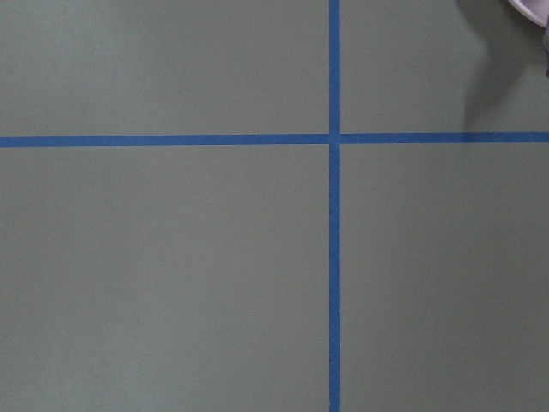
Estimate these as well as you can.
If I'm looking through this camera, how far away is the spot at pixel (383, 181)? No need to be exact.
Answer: around 15 inches
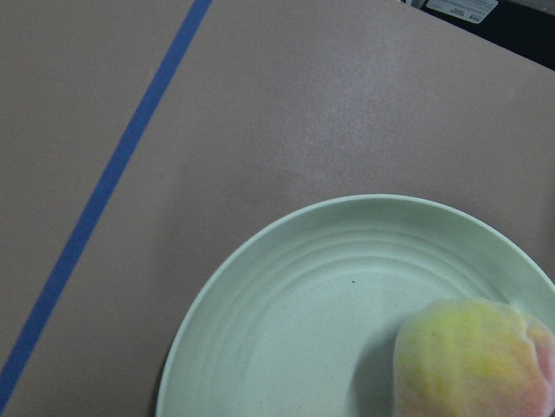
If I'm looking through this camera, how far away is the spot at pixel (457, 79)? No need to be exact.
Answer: around 11 inches
